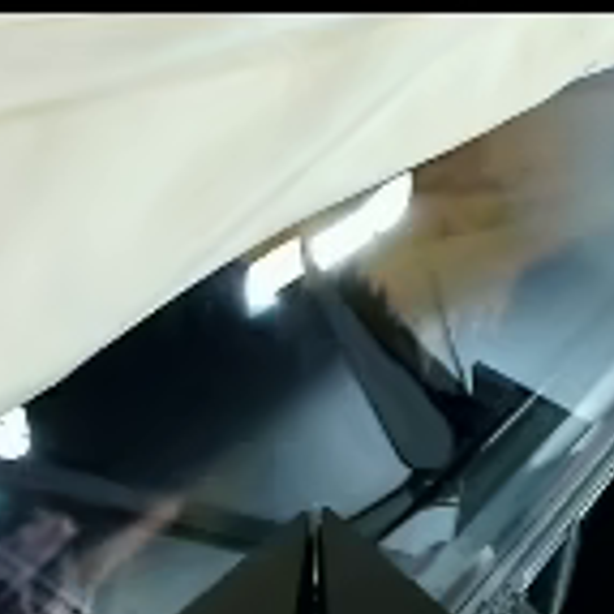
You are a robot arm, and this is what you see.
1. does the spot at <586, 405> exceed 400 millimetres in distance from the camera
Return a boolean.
True
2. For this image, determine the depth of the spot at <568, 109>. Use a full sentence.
In this image, the depth of the spot at <568, 109> is roughly 479 millimetres.
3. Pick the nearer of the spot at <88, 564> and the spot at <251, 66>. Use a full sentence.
In this photo, of the spot at <88, 564> and the spot at <251, 66>, the one closer to the camera is the spot at <251, 66>.
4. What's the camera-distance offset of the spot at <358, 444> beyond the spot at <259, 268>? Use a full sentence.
The difference in camera distance, the spot at <358, 444> minus the spot at <259, 268>, is 108 millimetres.
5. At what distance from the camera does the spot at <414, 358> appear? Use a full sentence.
The photo places the spot at <414, 358> at a depth of 443 millimetres.
